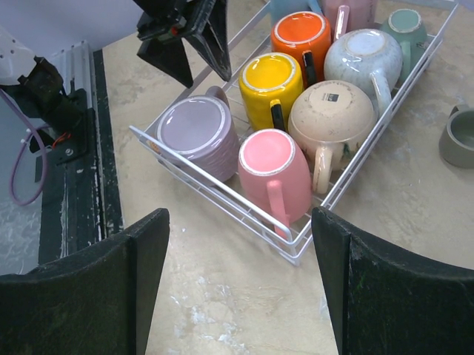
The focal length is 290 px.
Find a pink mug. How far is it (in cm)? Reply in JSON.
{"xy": [274, 170], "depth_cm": 28.2}
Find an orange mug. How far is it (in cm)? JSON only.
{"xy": [301, 33], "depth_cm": 39.5}
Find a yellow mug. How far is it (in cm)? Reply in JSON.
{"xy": [270, 80], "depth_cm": 36.7}
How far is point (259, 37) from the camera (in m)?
0.61
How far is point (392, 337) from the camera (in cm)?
7.3
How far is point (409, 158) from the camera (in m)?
0.41
